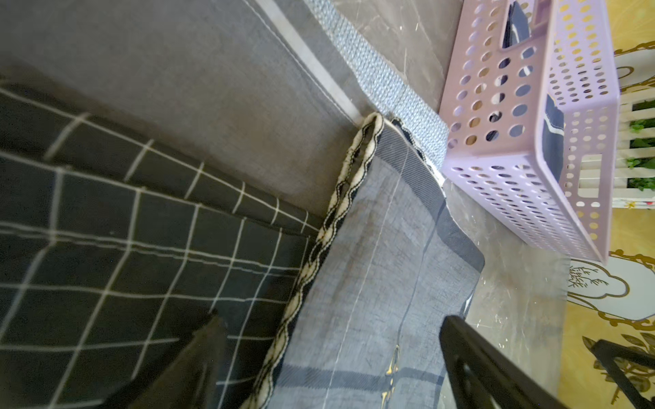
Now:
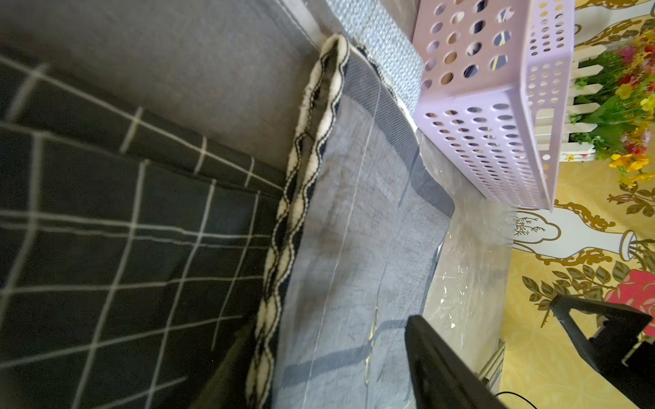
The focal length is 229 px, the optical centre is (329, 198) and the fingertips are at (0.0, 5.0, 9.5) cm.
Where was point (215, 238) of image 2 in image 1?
[278, 269]
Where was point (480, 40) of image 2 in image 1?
[500, 109]
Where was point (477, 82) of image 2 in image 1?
[498, 146]
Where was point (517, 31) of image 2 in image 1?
[532, 106]
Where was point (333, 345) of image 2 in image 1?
[352, 364]
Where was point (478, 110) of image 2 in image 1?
[501, 168]
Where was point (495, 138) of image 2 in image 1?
[524, 191]
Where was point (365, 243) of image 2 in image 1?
[387, 278]
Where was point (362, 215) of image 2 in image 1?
[386, 252]
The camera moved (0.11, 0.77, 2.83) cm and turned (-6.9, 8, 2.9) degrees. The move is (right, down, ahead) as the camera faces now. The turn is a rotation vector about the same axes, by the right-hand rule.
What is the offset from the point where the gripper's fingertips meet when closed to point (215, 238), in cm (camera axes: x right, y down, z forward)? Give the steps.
Match in image 1: (278, 269)
Lens distortion: small
Corrected for the turn = (278, 269) rotated by (6.9, -8, -2.9) degrees = (248, 245)
Shift in x = 248 − 215 = 33 px
Pixels from centre = 248 − 329 = -81 px
Depth = (focal length × move right − pixels from centre × move ahead) ÷ shift = (229 × 0.11 − (-81) × 2.83) ÷ 33 = (25.19 − (-229.23)) ÷ 33 = 254.42 ÷ 33 = 7.7 cm
Right of the camera = (x − centre x) × depth ÷ focal length = (215 − 329) × 7.7 ÷ 229 = -3.8 cm
Down from the camera = (y − centre y) × depth ÷ focal length = (238 − 198) × 7.7 ÷ 229 = 1.3 cm
From the fingertips = (right, down, depth) − fingertips = (-3.8, 1.3, 7.7) − (0.0, 5.0, 9.5) = (-3.8, -3.7, -1.8) cm
If I closed now, would that point be between the fingertips? no
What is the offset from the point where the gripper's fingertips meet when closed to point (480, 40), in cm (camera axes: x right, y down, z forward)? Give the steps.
Match in image 1: (500, 109)
Lens distortion: small
Corrected for the turn = (500, 109) rotated by (6.9, -8, -2.9) degrees = (457, 78)
Shift in y = 78 − 40 = 38 px
Pixels from centre = 78 − 198 = -120 px
Depth = (focal length × move down − pixels from centre × move ahead) ÷ shift = (229 × 0.77 − (-120) × 2.83) ÷ 38 = (176.33 − (-339.6)) ÷ 38 = 515.93 ÷ 38 = 13.6 cm
Right of the camera ≈ 9.0 cm
Down from the camera ≈ -8.8 cm
From the fingertips = (right, down, depth) − fingertips = (9.0, -8.8, 13.6) − (0.0, 5.0, 9.5) = (9.0, -13.8, 4.1) cm
If I closed now, would that point be between the fingertips? no
